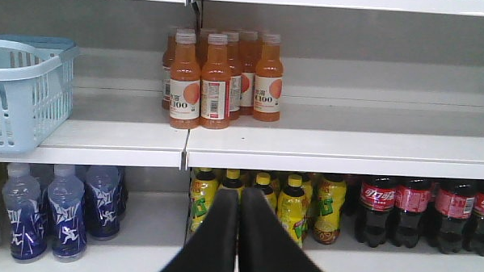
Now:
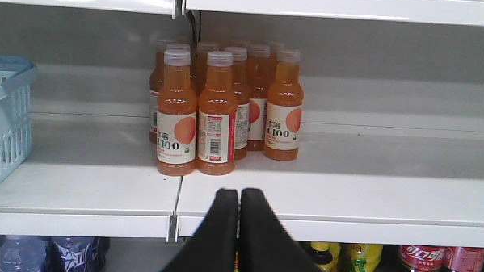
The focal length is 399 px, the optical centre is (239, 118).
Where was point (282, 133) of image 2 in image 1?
[266, 99]
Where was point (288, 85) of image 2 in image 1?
[271, 61]
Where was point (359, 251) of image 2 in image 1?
[327, 192]
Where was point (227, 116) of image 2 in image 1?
[223, 83]
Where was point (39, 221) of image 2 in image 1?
[86, 154]
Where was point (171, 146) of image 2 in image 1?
[181, 105]
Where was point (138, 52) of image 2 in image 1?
[152, 38]
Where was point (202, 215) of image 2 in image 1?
[205, 151]
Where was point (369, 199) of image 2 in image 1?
[330, 144]
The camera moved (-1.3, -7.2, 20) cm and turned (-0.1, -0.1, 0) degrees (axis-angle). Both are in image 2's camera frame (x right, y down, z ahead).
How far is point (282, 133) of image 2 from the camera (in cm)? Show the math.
Match in image 1: (266, 99)
Lens distortion: small
With the camera's turn undone = (266, 99) rotated by (0.1, 0.1, 0) degrees = (267, 98)
Parallax in y = 98 - 133 = -35 px
Pixels from centre = 98 - 118 = -20 px
Depth = (focal length * move down - pixels from centre * move ahead) / parallax = (399 * (-7.2) - (-20) * 20) / (-35) = (-2872.8 - (-400)) / (-35) = -2472.8 / (-35) = 70.7 cm
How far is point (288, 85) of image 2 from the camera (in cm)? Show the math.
Match in image 1: (271, 61)
Lens distortion: small
With the camera's turn undone = (271, 61) rotated by (0.1, 0.1, 0) degrees = (272, 60)
Parallax in y = 60 - 85 = -25 px
Pixels from centre = 60 - 118 = -58 px
Depth = (focal length * move down - pixels from centre * move ahead) / parallax = (399 * (-7.2) - (-58) * 20) / (-25) = (-2872.8 - (-1160)) / (-25) = -1712.8 / (-25) = 68.5 cm
